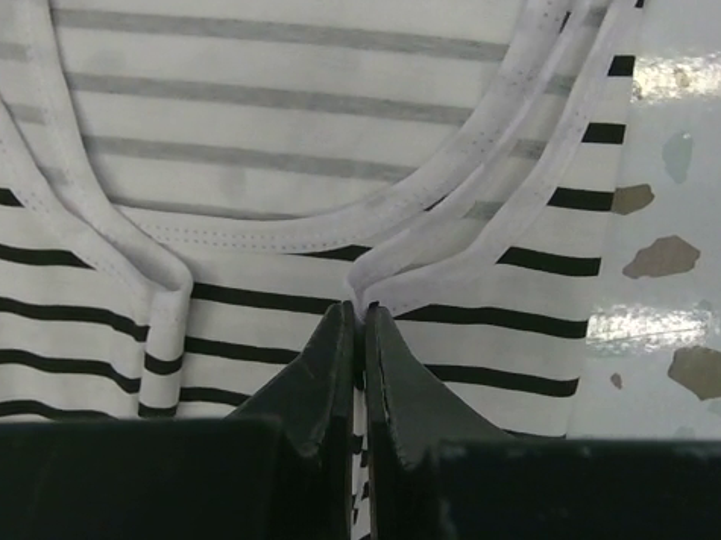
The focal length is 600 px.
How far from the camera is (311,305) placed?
0.615 ft

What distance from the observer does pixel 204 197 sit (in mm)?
183

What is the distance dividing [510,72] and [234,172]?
85mm

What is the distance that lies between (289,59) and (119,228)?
74 millimetres

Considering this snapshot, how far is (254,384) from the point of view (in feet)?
0.64

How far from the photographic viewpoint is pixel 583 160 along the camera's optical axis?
0.16 meters

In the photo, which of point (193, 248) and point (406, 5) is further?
point (193, 248)

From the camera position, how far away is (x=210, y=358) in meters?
0.20

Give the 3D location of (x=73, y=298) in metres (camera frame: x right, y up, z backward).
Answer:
(-0.093, -0.009, -0.193)

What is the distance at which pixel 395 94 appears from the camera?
16.8 cm

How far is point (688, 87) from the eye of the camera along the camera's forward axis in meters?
0.16

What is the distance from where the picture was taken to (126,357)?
0.19 metres

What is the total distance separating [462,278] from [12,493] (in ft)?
0.50

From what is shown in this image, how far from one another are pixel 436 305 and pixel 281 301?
4.8cm

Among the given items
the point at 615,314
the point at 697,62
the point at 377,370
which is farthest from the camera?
the point at 615,314

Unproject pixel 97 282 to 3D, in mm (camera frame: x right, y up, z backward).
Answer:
(-84, -4, -191)

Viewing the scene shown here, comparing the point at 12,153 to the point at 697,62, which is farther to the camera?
the point at 12,153

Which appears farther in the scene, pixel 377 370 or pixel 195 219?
pixel 195 219

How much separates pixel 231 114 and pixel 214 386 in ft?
0.29

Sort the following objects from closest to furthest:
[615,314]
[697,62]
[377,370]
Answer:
[377,370] < [697,62] < [615,314]

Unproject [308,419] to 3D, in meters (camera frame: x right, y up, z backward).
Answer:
(-0.007, -0.020, -0.079)

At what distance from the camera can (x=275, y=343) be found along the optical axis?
19.2cm

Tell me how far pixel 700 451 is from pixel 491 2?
15.1cm
